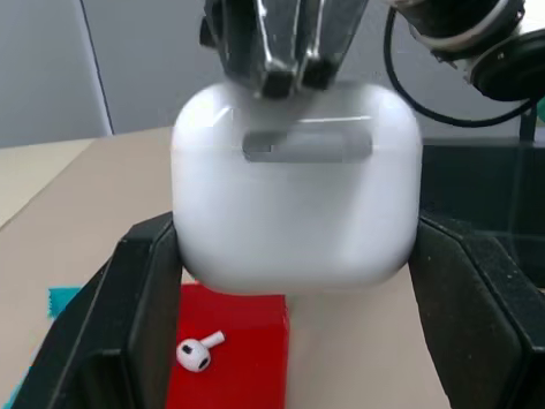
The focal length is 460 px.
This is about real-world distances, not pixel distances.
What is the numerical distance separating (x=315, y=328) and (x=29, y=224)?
0.326 m

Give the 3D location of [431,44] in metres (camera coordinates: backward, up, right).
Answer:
(-0.263, 0.092, 0.091)

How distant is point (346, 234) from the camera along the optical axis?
8.6 centimetres

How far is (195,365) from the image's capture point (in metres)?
0.241

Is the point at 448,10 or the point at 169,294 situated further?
the point at 448,10

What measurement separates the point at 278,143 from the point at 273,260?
2.2 cm

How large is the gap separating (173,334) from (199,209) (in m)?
0.025

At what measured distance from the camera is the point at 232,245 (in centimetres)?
8.7

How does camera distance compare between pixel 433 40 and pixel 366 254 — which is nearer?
pixel 366 254

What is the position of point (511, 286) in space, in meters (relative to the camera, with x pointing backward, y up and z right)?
(-0.068, -0.012, 0.035)

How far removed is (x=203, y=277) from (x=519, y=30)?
25.1cm

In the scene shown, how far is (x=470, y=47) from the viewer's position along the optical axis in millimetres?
260

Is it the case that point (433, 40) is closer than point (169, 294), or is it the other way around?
point (169, 294)

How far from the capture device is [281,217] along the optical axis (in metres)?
0.085

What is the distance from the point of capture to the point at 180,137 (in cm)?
8.3

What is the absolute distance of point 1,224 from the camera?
0.447 metres

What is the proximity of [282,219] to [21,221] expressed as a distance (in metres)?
0.446

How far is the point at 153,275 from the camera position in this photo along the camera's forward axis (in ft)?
0.241

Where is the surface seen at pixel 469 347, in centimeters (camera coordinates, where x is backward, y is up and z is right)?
(-7.0, -2.2, 3.0)

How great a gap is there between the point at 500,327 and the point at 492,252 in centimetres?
1.5

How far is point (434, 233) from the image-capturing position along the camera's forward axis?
0.281 ft
